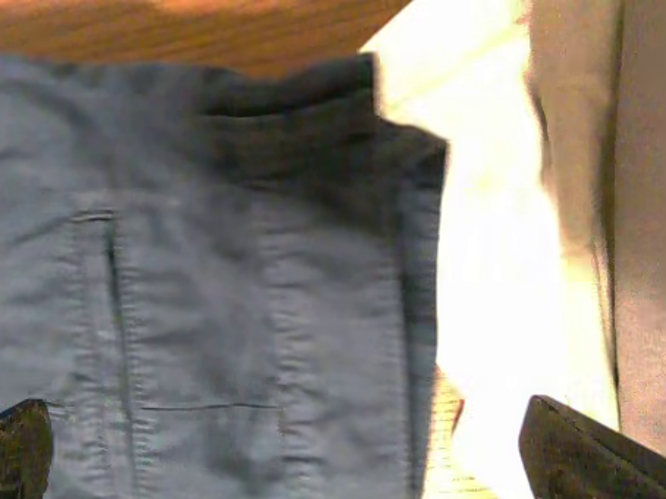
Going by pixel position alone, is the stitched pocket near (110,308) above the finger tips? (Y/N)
Y

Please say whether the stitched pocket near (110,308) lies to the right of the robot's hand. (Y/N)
N

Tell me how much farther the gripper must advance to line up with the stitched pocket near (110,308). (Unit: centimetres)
10.3

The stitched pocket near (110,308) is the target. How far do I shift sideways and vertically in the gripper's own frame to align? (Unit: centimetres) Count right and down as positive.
-7.3, 3.0

